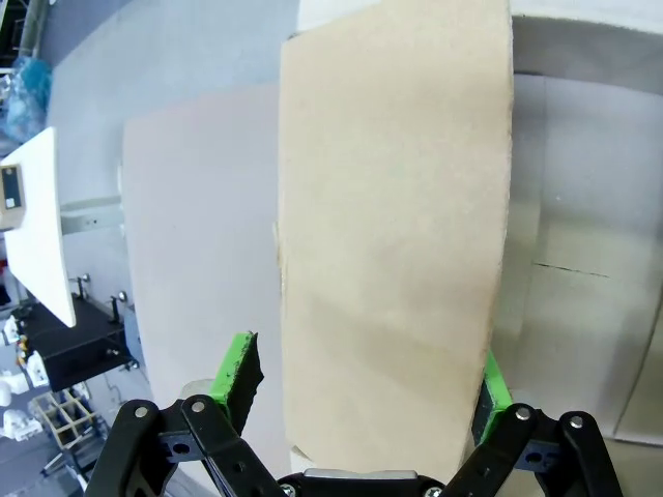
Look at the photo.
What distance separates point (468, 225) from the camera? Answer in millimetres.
113
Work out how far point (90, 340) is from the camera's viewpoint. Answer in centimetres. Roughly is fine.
190
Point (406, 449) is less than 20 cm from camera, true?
Yes
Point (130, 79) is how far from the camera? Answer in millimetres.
1722
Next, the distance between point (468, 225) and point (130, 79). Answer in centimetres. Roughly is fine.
221
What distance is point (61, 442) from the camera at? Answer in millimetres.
2747
